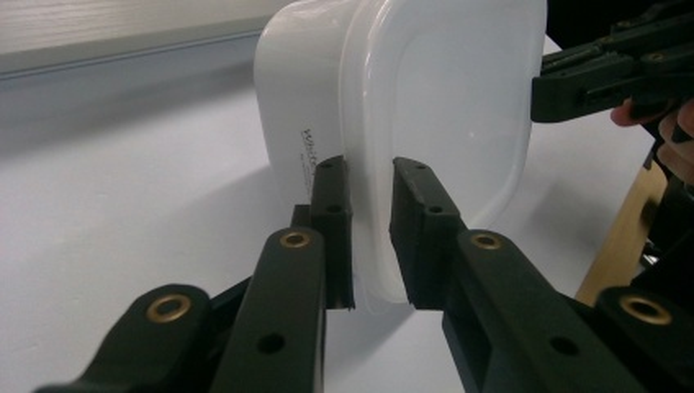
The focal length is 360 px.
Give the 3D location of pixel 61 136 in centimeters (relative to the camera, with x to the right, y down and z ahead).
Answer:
(-12.5, -2.6, 15.5)

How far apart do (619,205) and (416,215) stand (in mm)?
327

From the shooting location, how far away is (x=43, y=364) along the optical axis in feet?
0.381

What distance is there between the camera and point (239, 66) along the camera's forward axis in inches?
8.50

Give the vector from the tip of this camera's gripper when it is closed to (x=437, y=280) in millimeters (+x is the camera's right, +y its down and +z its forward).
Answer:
(12, 18, -26)

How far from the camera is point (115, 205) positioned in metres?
0.149

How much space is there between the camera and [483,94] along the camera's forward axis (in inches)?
6.38

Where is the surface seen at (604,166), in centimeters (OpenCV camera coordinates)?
(24.8, -2.9, 33.9)

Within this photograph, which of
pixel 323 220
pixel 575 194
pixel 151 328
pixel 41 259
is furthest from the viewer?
pixel 575 194

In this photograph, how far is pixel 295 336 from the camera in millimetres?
52

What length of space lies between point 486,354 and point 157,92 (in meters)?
0.192

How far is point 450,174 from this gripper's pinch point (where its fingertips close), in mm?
71

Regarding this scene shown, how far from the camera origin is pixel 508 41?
0.156 metres

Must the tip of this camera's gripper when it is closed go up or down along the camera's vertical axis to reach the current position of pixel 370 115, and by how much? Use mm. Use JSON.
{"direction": "up", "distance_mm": 25}

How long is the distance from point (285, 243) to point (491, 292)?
0.132 feet

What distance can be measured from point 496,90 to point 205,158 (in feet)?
0.473

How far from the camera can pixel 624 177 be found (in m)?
0.343

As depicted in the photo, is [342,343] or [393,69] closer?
[393,69]

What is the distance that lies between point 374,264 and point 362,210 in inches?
0.81

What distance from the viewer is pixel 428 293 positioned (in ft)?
0.287

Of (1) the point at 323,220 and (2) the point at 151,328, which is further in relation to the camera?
(1) the point at 323,220

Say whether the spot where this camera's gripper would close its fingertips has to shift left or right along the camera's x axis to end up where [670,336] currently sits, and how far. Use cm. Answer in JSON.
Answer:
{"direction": "right", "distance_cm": 4.0}

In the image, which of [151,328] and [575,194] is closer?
[151,328]

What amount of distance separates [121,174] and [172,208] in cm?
2.7

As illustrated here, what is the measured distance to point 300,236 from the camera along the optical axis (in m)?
0.076

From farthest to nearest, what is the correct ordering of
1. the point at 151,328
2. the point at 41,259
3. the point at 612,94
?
1. the point at 612,94
2. the point at 41,259
3. the point at 151,328

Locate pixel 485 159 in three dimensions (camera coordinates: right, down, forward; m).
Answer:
(0.069, -0.019, 0.178)
